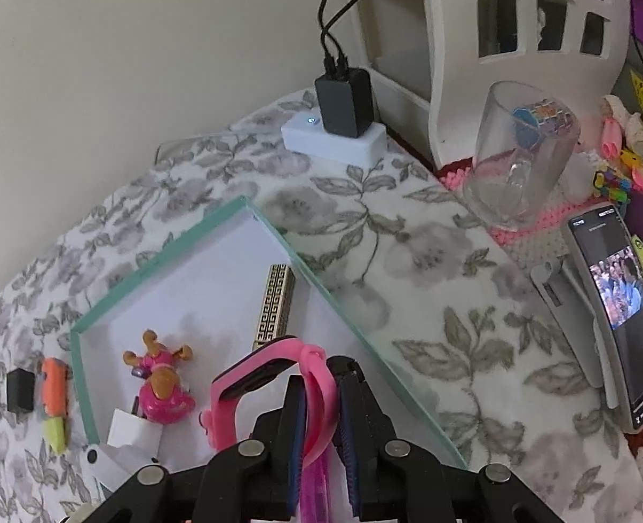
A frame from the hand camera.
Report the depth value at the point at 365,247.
Roughly 11 in
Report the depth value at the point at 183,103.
Roughly 17 in
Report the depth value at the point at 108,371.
Roughly 10 in
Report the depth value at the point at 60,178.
Roughly 16 in
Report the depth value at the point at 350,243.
Roughly 11 in
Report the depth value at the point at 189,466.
Roughly 8 in
